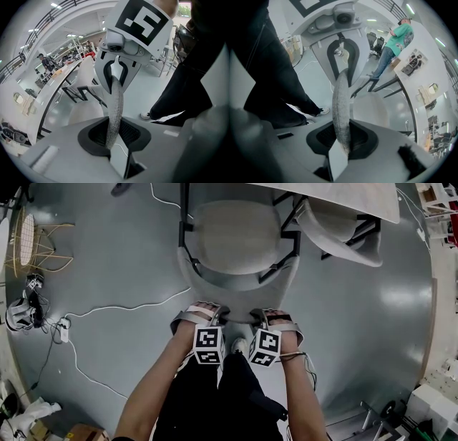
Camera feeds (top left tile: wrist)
(1) What's the 3D distance the surface at [86, 78] to the grey fabric strip at [116, 103] (meters)?
Solution: 0.554 m.
(2) Of the two, the grey fabric strip at [116, 103] and the surface at [143, 90], which one is farther back?
Solution: The surface at [143, 90].
(3) So how far away from us is the surface at [89, 53] in this picture (meters)?
Solution: 2.632 m.
